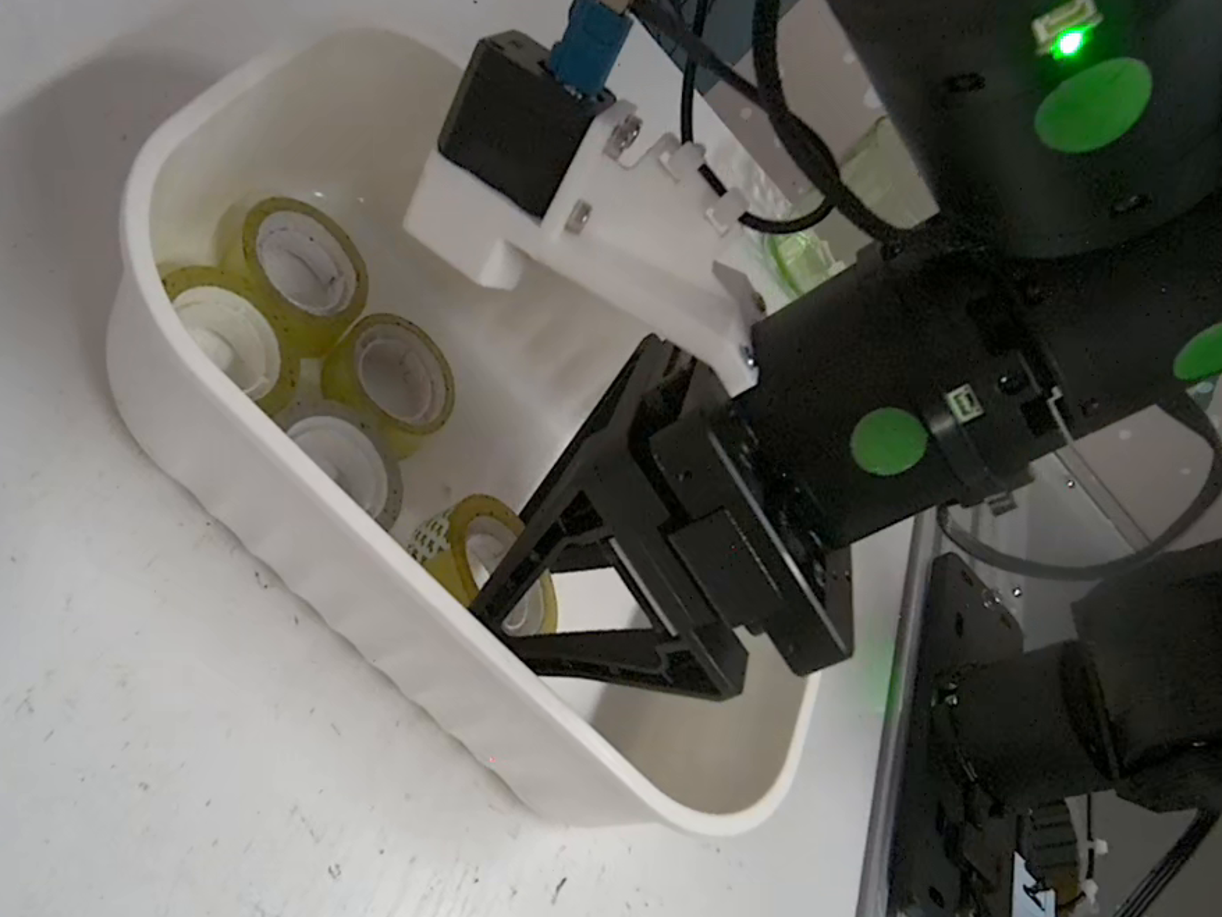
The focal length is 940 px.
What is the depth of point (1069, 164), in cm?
15.1
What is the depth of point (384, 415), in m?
0.306
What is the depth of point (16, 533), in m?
0.244
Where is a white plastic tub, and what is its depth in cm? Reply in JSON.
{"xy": [316, 127], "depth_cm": 30.7}
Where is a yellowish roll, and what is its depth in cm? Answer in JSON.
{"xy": [382, 370], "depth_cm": 31.6}
